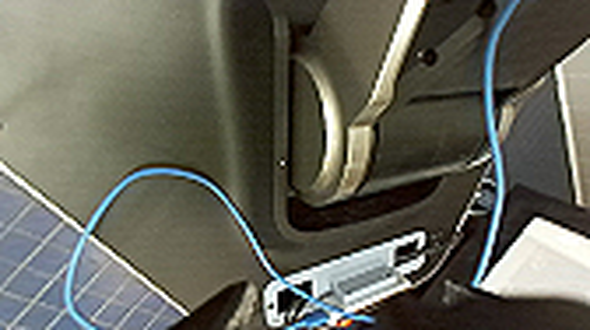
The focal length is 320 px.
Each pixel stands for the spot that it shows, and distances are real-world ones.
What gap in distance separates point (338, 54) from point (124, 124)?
5.88 inches

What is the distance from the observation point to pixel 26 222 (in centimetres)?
48.0

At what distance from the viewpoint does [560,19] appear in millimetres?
165

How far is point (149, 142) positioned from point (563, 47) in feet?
0.90

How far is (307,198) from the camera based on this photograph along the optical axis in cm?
24.2

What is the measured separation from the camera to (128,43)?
20.5 centimetres

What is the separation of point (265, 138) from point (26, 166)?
6.02 inches

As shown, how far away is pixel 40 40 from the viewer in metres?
0.18

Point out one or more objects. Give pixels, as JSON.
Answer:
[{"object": "blue cable", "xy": [177, 177]}]

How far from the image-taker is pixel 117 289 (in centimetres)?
58.3

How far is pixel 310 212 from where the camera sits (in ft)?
1.00

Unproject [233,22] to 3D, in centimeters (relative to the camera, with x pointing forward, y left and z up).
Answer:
(22.3, 4.1, 10.7)

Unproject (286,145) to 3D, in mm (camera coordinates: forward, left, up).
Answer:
(233, 4, 21)

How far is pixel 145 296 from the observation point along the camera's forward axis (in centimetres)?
61.5

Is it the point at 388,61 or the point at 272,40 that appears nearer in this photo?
the point at 388,61

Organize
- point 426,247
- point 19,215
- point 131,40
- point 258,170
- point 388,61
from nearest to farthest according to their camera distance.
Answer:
point 388,61 → point 131,40 → point 258,170 → point 426,247 → point 19,215

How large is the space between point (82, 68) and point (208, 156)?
9.8 centimetres

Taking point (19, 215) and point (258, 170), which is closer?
point (258, 170)
